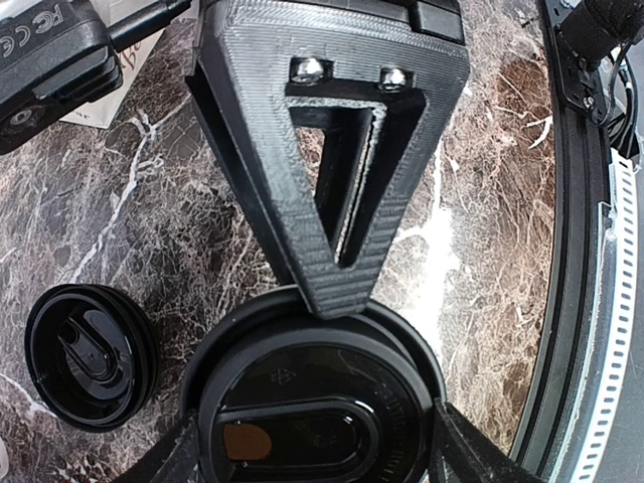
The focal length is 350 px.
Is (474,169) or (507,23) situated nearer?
(474,169)

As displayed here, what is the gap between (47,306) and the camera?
16.0 cm

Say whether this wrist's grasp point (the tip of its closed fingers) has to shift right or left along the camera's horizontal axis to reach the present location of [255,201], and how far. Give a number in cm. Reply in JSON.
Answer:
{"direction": "left", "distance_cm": 2.0}

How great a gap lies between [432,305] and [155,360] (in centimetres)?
18.1

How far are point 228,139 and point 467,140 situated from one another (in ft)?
0.699

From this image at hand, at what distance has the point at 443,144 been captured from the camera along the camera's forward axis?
0.244 metres

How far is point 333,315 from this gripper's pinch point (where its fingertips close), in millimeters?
34

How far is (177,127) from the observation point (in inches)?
9.21

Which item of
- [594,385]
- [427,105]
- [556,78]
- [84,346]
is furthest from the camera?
[556,78]

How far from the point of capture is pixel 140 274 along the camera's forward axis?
0.213 metres

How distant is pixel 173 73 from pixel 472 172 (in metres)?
0.250

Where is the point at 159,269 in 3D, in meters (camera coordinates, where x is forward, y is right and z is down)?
(0.215, -0.103, 0.017)

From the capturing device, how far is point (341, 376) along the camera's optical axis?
88mm

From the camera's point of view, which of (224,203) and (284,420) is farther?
(224,203)

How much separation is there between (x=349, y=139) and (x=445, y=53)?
0.044m

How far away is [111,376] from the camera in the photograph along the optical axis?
0.176 m

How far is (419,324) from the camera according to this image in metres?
0.219

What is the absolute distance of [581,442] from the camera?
0.204 m

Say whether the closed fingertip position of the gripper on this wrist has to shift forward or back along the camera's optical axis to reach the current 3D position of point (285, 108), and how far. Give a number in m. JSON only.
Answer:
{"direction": "back", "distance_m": 0.024}

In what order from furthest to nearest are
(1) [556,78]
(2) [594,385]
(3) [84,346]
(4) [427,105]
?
(1) [556,78] > (2) [594,385] > (3) [84,346] > (4) [427,105]

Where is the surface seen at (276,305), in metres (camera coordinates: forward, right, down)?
(0.099, -0.011, 0.018)

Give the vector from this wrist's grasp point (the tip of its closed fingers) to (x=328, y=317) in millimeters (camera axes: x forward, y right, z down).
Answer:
(0, 2, -34)

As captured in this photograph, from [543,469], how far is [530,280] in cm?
16.5

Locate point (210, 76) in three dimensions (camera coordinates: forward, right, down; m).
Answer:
(0.067, -0.022, -0.036)

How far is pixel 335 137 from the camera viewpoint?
11.6 centimetres

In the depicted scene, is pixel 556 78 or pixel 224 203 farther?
pixel 556 78

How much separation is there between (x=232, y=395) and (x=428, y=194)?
7.79 inches
